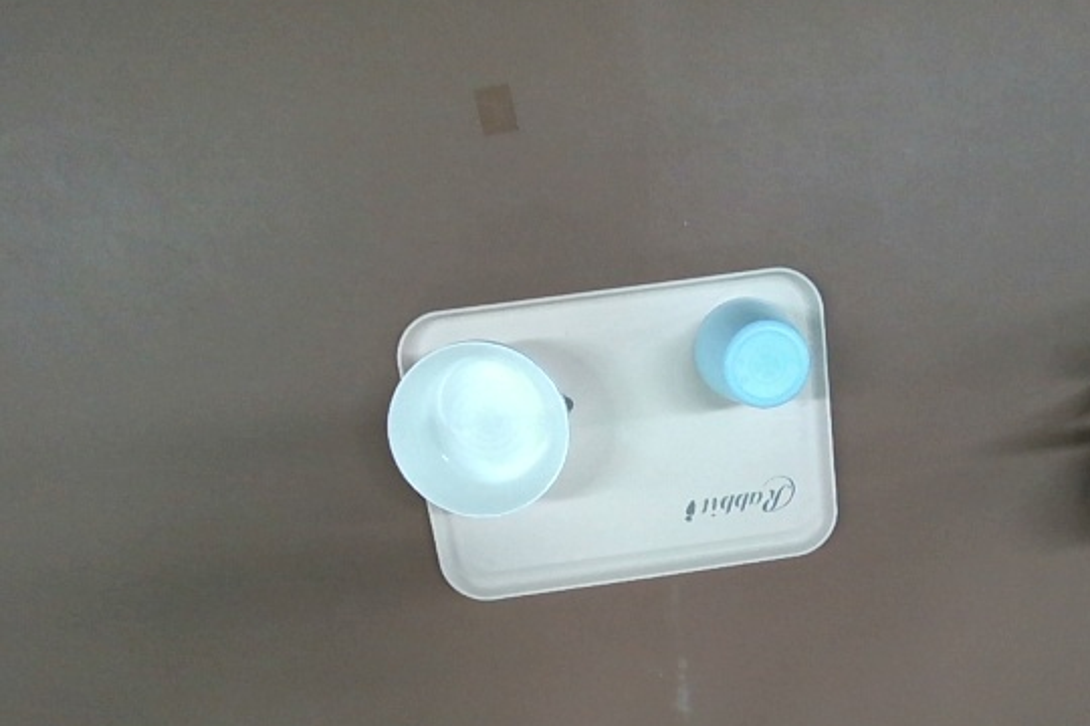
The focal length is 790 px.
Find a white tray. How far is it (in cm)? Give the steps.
Pixel: (683, 478)
Opposite edges: (604, 292), (641, 578)
Apparent size = √((641 − 604)² + (578 − 292)²) = 288 px
Real size ≈ 22.1 cm
Distance from the camera = focal length × real size ÷ apparent size = 790 × 22.1 ÷ 288 = 60.6 cm
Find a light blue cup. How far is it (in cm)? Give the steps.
Pixel: (751, 355)
Opposite edges: (731, 397), (774, 311)
Apparent size = √((774 − 731)² + (397 − 311)²) = 96 px
Real size ≈ 6.1 cm
Distance from the camera = focal length × real size ÷ apparent size = 790 × 6.1 ÷ 96 = 50.2 cm
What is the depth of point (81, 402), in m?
0.556
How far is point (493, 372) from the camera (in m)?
0.545
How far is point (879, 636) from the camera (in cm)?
64.6
